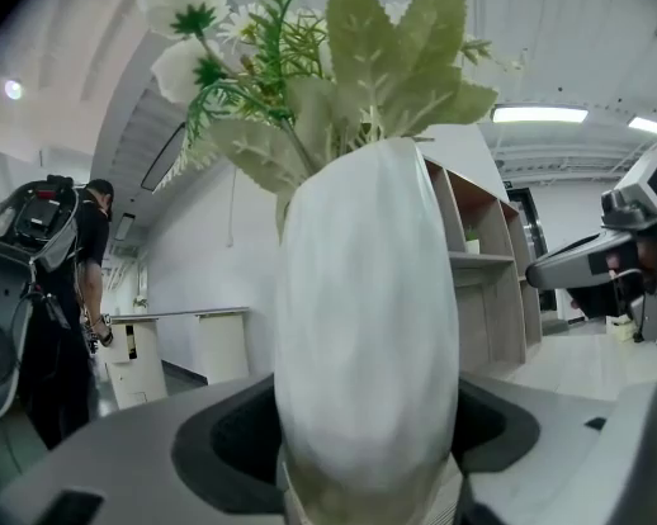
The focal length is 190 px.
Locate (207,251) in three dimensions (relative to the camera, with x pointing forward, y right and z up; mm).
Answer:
(1811, -1214, 124)

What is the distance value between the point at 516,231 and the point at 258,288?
1532 millimetres

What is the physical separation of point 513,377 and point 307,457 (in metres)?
0.615

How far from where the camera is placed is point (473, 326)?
1.547 feet

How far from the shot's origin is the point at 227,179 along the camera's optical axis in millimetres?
1854

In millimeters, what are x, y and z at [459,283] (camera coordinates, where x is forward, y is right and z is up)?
(470, 376, -55)

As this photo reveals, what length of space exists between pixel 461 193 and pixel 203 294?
2124 millimetres

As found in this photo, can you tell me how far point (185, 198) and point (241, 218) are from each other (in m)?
1.638

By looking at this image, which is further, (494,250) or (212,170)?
(212,170)

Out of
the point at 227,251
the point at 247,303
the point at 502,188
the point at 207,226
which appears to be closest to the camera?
the point at 502,188

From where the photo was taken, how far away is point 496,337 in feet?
1.492

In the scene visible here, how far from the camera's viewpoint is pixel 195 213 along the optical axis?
2.118 metres

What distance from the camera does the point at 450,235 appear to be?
1.149 ft

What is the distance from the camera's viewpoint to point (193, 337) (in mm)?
1892

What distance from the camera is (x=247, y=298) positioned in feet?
4.568

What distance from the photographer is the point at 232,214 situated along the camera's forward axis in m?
1.664

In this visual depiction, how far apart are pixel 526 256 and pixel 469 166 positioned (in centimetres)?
54.3

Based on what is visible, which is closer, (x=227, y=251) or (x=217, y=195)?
(x=227, y=251)

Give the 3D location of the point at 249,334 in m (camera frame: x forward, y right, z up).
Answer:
(1.343, -0.603, -0.522)

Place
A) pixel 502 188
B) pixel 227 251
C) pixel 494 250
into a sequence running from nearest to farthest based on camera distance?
1. pixel 494 250
2. pixel 502 188
3. pixel 227 251

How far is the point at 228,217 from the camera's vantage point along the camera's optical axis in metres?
1.694

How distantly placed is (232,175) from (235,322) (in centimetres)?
145.5

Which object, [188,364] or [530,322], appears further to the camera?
[188,364]
